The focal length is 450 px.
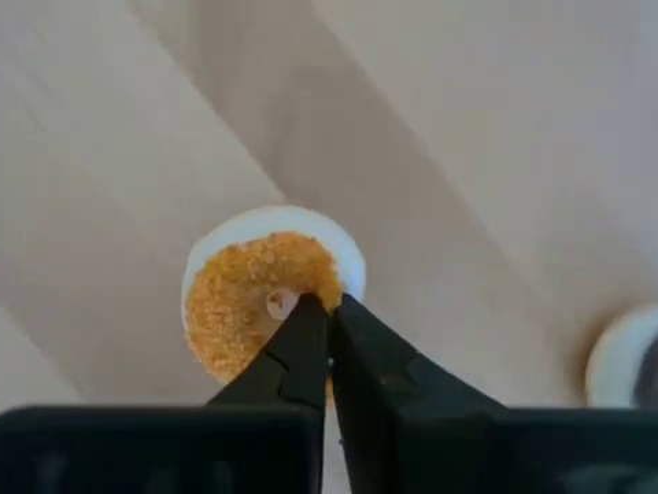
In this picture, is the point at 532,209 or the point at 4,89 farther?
the point at 532,209

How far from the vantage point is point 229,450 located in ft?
0.114

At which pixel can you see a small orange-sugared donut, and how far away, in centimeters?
[261,305], 11.2 centimeters

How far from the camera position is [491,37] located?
16.5 cm

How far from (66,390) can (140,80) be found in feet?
0.349

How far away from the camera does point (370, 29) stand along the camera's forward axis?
0.157 meters

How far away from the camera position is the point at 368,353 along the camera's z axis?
7.4 cm

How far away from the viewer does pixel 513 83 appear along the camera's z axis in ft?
0.547

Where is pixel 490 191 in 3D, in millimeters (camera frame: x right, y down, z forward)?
(57, -20, 165)

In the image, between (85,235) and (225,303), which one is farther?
(85,235)

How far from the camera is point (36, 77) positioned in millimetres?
138

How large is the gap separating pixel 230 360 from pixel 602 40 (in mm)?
174

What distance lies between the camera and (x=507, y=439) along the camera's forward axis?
0.036m

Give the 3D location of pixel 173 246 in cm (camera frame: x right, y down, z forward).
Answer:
(-5.3, 0.0, 14.6)

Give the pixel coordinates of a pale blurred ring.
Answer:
(616, 368)

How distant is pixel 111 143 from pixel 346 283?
93 mm

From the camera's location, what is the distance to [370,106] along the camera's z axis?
0.158m

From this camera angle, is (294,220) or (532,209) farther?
(532,209)

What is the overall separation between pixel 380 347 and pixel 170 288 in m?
0.093
